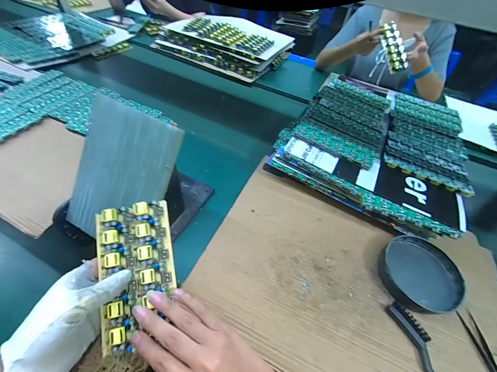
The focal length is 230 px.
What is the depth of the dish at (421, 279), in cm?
41.6
